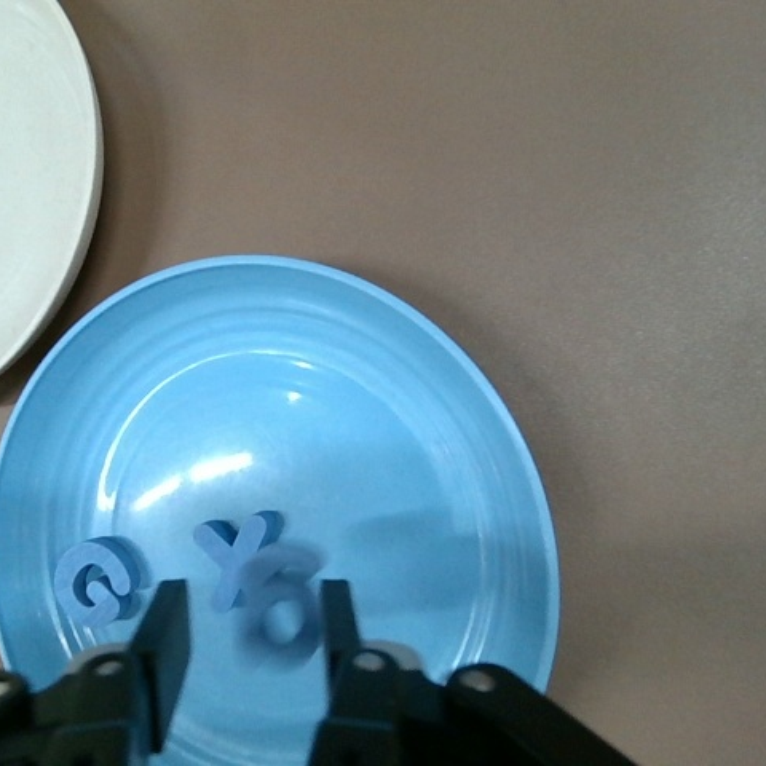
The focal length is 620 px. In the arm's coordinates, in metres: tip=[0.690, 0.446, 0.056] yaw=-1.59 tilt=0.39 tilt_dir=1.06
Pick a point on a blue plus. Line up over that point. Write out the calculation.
Blue plus: pixel (229, 546)
Where the gripper would land: (310, 568)
Offset right in the image ≈ -0.029 m
Offset up in the image ≈ 0.006 m
Image right, in the arm's axes = (cos(yaw), sin(yaw)) = (cos(-1.59), sin(-1.59)) = (-0.019, -1.000)
Image up, in the arm's axes = (-sin(yaw), cos(yaw)) = (1.000, -0.019)
Move = offset right * image right + offset up * image up = -0.029 * (-0.019, -1.000) + 0.006 * (1.000, -0.019) = (0.007, 0.029) m
Goal = tip + move = (0.690, 0.446) + (0.007, 0.029) = (0.697, 0.475) m
Length of the move = sqrt(0.007^2 + 0.029^2) = 0.030 m
Lined up already (within 0.02 m)? 0.030 >= 0.02, so no
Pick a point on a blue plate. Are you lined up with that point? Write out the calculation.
Blue plate: pixel (238, 386)
Where the gripper would land: (310, 568)
Offset right in the image ≈ -0.026 m
Offset up in the image ≈ 0.064 m
Image right, in the arm's axes = (cos(yaw), sin(yaw)) = (cos(-1.59), sin(-1.59)) = (-0.019, -1.000)
Image up, in the arm's axes = (-sin(yaw), cos(yaw)) = (1.000, -0.019)
Move = offset right * image right + offset up * image up = -0.026 * (-0.019, -1.000) + 0.064 * (1.000, -0.019) = (0.064, 0.025) m
Goal = tip + move = (0.690, 0.446) + (0.064, 0.025) = (0.754, 0.471) m
Length of the move = sqrt(0.064^2 + 0.025^2) = 0.069 m
Lined up (within 0.02 m)? 0.069 >= 0.02, so no
